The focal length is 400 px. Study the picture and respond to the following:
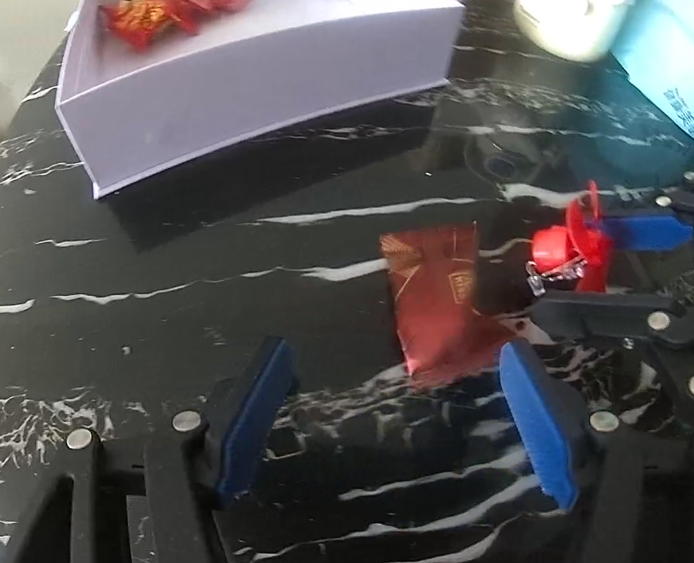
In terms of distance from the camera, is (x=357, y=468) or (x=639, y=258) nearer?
(x=357, y=468)

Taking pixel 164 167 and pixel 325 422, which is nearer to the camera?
pixel 325 422

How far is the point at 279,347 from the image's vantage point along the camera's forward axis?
4.38 inches

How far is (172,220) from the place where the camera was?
17.1 cm

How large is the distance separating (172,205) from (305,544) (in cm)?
15.4

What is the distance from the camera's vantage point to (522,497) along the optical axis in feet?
0.401

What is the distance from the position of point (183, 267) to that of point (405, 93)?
0.164 metres

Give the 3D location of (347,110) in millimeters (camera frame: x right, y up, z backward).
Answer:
(-1, 97, -210)

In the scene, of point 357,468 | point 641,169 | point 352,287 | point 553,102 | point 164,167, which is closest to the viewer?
point 357,468

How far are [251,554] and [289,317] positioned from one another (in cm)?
9.3

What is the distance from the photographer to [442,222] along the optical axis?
17.8 centimetres

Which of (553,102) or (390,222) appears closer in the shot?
(390,222)

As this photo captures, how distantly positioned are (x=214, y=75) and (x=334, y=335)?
125mm

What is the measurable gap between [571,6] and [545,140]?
120 mm

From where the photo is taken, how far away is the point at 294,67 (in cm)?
17.1

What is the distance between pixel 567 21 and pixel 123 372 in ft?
1.185

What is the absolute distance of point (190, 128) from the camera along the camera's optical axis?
0.172 meters

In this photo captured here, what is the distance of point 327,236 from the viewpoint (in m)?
0.171

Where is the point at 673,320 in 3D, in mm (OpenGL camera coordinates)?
(95, -15, -88)

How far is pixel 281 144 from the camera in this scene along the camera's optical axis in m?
0.196

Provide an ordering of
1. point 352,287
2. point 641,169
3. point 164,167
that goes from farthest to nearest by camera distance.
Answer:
point 641,169 > point 164,167 > point 352,287

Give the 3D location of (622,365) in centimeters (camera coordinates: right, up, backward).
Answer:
(12.3, -4.3, -14.6)

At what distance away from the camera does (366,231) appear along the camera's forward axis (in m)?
0.173
